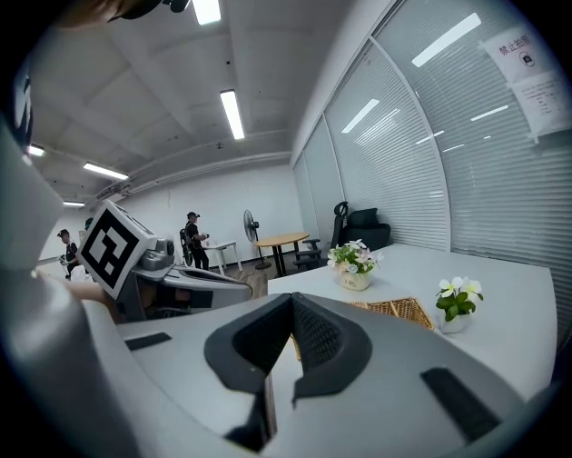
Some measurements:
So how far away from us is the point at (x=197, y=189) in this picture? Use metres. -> It's roughly 3.56 metres from the lens.
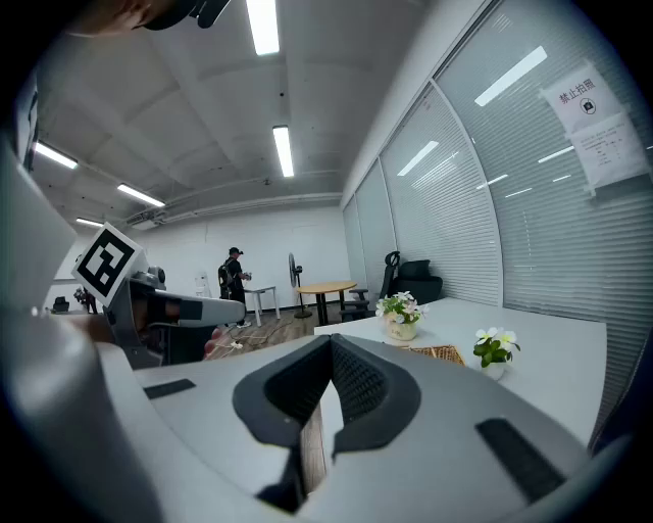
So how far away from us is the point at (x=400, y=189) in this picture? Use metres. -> It's roughly 1.46 metres from the lens.
